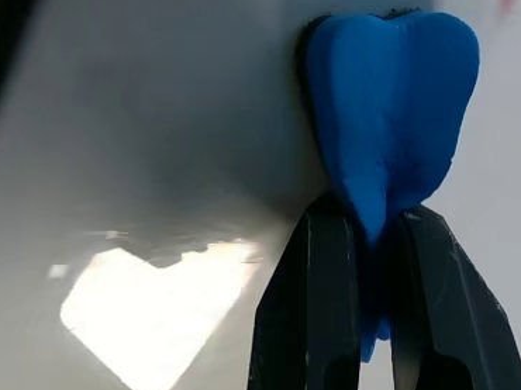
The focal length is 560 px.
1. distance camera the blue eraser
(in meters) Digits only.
0.108
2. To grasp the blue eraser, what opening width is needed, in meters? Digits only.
0.030
